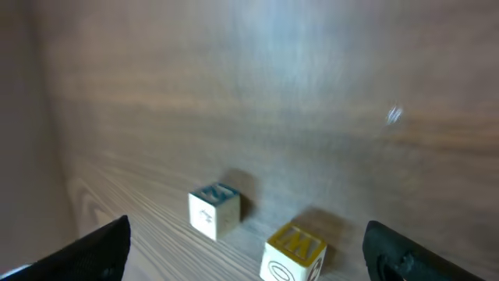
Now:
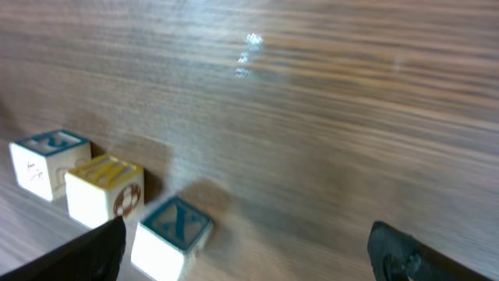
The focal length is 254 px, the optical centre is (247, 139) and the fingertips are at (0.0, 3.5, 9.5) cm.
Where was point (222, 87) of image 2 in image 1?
[362, 152]
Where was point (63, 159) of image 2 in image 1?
[224, 208]
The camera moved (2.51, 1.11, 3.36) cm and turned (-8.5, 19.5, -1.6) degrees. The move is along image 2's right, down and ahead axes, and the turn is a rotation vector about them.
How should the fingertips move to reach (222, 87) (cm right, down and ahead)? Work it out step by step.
Match in image 1: (362, 152)
Lens distortion: small
Without the rotation = (362, 152) rotated by (8.5, -19.5, 1.6) degrees = (269, 116)
Shift in x = 269 - 222 = 47 px
Pixels from centre = 269 - 247 = 22 px
Depth = (focal length × move right - pixels from centre × move ahead) / shift = (254 × 2.51 - 22 × 3.36) / 47 = (637.54 - 73.92) / 47 = 563.62 / 47 = 12.0 cm
Right of the camera = (x - centre x) × depth / focal length = (222 - 247) × 12.0 / 254 = -1.2 cm
Down from the camera = (y - centre y) × depth / focal length = (87 - 139) × 12.0 / 254 = -2.5 cm
Offset = (right, down, depth) - fingertips = (-1.2, -2.5, 12.0) - (0.0, 3.5, 9.5) = (-1.2, -6.0, 2.5) cm
Would closing now pinch that exact spot? no
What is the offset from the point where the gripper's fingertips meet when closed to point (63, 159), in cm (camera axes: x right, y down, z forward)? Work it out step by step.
Match in image 1: (224, 208)
Lens distortion: small
Without the rotation = (224, 208) rotated by (8.5, -19.5, 1.6) degrees = (131, 171)
Shift in x = 131 - 63 = 68 px
Pixels from centre = 131 - 247 = -116 px
Depth = (focal length × move right - pixels from centre × move ahead) / shift = (254 × 2.51 - (-116) × 3.36) / 68 = (637.54 - (-389.76)) / 68 = 1027.3 / 68 = 15.1 cm
Right of the camera ≈ -11.1 cm
Down from the camera ≈ 1.2 cm
Offset = (right, down, depth) - fingertips = (-11.1, 1.2, 15.1) - (0.0, 3.5, 9.5) = (-11.1, -2.3, 5.6) cm
Would closing now pinch that exact spot? no
